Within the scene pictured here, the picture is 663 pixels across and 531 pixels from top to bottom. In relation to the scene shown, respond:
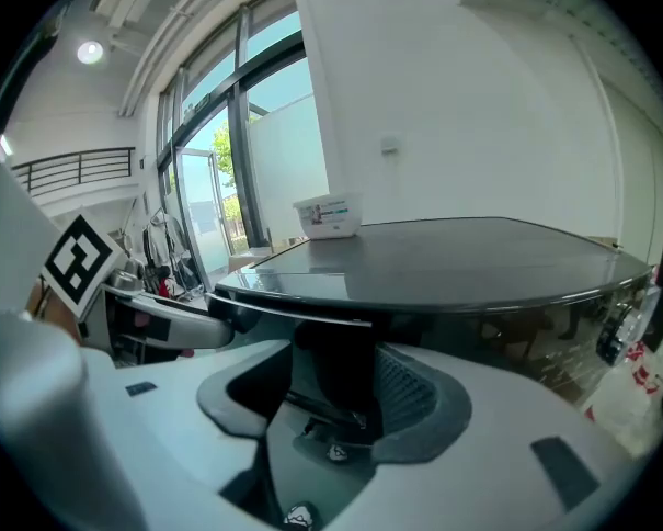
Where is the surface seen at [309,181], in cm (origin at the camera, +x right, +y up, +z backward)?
(-17.7, 66.9, -122.7)

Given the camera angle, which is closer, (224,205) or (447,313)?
(447,313)

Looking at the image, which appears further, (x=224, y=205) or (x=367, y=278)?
(x=224, y=205)

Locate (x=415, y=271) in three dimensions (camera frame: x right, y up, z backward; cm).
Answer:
(6.3, -0.5, -11.5)

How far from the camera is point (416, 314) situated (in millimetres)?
86

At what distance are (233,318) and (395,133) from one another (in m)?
1.01

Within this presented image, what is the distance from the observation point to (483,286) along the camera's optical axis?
0.272ft

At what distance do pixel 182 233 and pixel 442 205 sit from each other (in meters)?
3.17

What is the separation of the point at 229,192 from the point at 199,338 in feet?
9.66

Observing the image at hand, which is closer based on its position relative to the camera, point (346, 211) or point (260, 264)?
point (260, 264)

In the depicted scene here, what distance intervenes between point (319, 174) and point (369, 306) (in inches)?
51.59

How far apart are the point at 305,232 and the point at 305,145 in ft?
3.85

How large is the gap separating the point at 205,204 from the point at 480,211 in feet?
10.95

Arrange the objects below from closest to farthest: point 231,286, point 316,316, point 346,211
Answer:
point 316,316 → point 231,286 → point 346,211

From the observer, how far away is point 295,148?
1182 mm

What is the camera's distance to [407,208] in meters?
0.81

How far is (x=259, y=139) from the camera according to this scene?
1.27 meters

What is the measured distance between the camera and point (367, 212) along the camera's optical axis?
35.18 inches

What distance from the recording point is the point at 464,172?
631mm

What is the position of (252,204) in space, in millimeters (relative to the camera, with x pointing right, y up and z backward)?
(-759, 582, -1447)

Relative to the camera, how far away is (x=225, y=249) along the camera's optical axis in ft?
8.56

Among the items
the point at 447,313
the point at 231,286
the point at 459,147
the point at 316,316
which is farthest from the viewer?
the point at 459,147

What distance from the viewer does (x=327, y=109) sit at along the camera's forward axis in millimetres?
723
